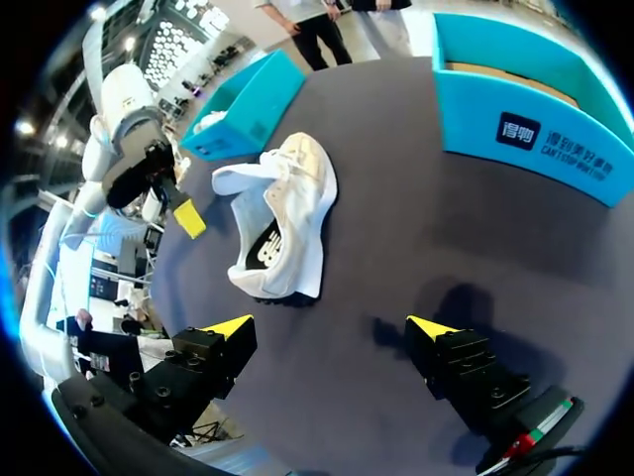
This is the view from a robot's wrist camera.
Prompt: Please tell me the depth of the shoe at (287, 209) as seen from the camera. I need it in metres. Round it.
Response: ~0.24 metres

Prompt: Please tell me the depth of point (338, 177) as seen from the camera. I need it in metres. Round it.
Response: ~0.33 metres

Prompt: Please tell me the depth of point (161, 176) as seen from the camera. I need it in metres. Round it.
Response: ~0.17 metres

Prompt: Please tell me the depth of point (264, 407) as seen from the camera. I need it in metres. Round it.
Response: ~0.29 metres

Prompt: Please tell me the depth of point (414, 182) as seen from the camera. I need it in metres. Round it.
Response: ~0.27 metres

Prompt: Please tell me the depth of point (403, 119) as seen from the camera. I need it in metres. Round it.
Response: ~0.30 metres

